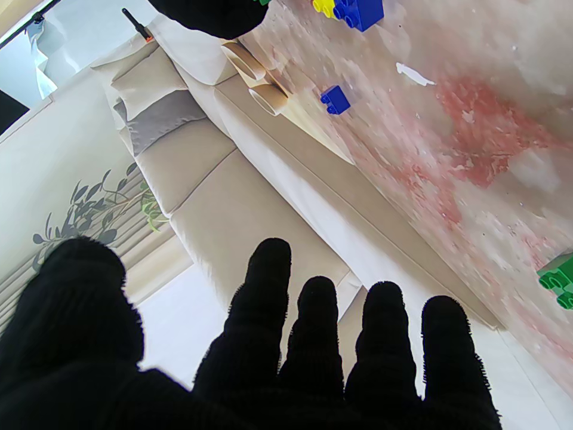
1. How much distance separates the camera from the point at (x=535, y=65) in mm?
147 millimeters
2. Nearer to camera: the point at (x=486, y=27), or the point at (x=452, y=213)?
The point at (x=486, y=27)
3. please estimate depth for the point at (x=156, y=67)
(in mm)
887 millimeters
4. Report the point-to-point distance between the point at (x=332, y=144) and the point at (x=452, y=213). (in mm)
305 millimeters
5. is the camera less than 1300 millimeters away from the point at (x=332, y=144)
Yes
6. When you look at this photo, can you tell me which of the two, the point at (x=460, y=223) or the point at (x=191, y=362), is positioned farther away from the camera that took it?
The point at (x=191, y=362)
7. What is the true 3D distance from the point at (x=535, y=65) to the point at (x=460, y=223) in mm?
225 millimeters
